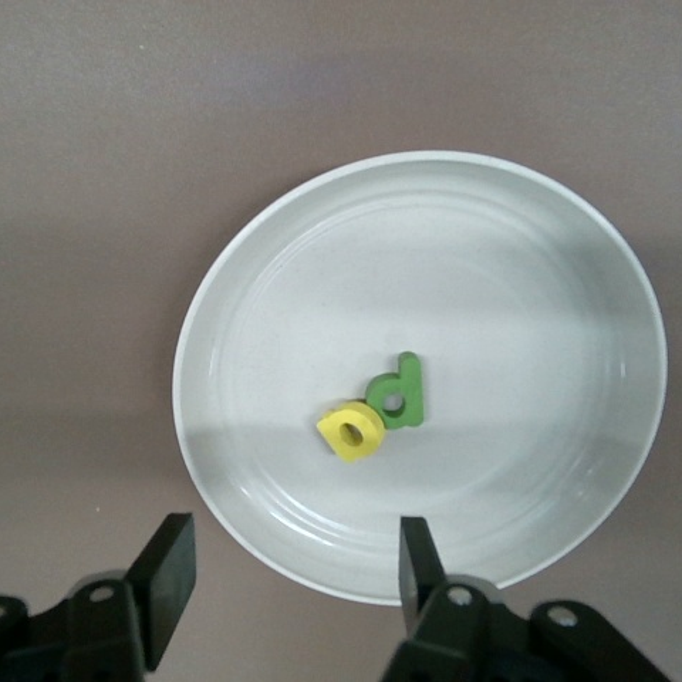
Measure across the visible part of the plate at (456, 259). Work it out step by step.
Actual size ≈ 19.6 cm
Opposite edges: (175, 413), (662, 336)
Apparent size = √((662 − 175)² + (413 − 336)²) = 493 px
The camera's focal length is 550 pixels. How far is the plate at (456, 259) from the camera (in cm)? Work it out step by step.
Distance = focal length × actual size / apparent size = 550 × 19.6 / 493 = 21.9 cm
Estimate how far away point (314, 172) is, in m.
0.218
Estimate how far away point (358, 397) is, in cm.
24.4
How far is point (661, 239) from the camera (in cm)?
22.8
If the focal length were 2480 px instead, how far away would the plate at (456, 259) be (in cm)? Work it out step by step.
Distance = focal length × actual size / apparent size = 2480 × 19.6 / 493 = 98.6 cm
